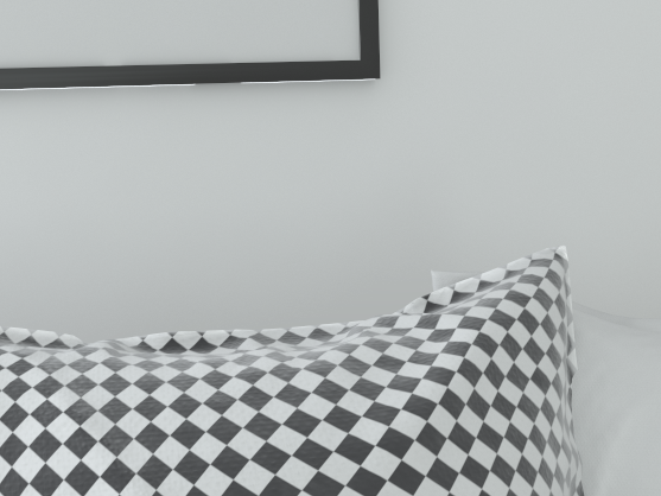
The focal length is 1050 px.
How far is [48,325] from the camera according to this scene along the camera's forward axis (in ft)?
3.38

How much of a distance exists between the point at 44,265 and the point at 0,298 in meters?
0.05

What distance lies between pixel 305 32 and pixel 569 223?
370mm

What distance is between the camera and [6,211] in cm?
101

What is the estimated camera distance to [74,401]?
2.08ft

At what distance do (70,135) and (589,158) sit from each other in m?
0.57

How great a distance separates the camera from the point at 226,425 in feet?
2.04

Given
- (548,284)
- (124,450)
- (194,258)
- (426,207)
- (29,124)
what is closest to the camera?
(124,450)

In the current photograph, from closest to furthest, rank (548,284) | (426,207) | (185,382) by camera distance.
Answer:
1. (185,382)
2. (548,284)
3. (426,207)

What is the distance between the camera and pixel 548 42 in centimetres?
115

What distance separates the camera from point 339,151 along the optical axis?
3.60 ft

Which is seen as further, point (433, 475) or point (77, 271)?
point (77, 271)

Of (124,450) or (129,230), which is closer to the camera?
(124,450)

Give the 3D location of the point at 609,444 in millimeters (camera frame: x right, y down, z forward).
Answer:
(188, 132, 733)

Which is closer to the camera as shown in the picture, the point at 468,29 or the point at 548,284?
the point at 548,284

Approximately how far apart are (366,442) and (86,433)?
0.53 ft

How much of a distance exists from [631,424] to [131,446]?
0.34 metres

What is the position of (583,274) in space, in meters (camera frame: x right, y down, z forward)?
(0.28, 0.03, 1.20)

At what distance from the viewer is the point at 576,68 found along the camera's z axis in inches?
46.0

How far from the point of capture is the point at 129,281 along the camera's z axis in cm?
105

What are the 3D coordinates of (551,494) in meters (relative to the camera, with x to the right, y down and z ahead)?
(0.13, 0.15, 0.66)

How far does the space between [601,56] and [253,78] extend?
40 cm

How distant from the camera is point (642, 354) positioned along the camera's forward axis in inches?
30.4
